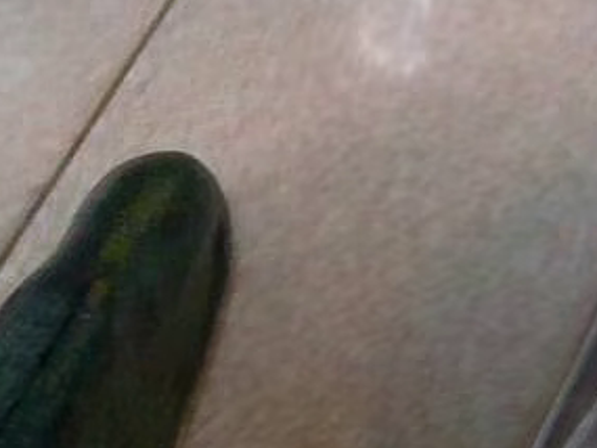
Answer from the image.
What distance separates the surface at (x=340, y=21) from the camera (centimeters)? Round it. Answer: Around 14 centimeters.
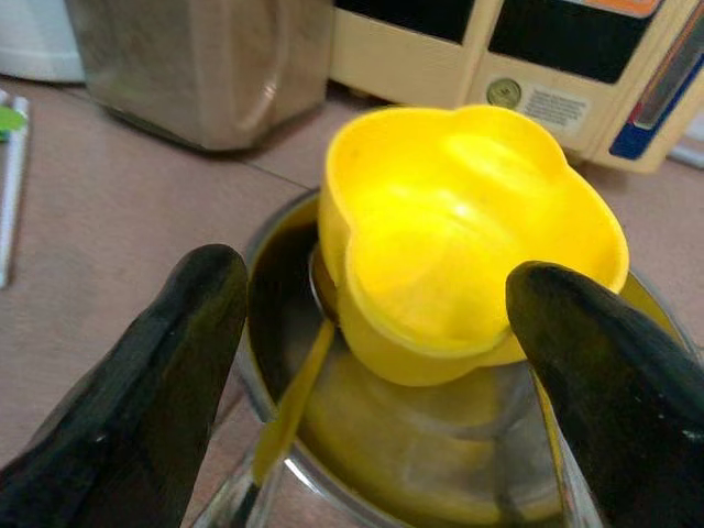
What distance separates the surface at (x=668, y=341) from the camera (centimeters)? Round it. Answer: Around 7 centimeters.
